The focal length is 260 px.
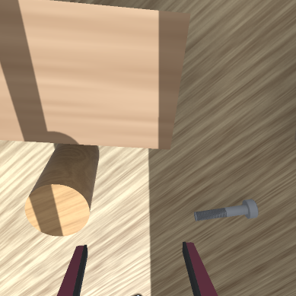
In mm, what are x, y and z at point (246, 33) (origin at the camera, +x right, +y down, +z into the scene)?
(47, -55, 130)

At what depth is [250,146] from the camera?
0.508ft

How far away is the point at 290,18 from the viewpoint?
12.9cm

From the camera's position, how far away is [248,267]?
0.639ft

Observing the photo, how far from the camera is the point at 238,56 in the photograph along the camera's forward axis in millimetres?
134

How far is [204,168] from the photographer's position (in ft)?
0.518

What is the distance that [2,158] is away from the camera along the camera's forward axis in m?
0.142

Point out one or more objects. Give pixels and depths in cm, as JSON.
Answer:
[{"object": "cylinder", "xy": [64, 190], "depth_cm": 9.5}, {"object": "bolt", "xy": [243, 209], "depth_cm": 16.3}]

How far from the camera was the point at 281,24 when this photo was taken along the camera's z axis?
130 mm

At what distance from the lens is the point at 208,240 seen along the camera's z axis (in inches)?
7.12
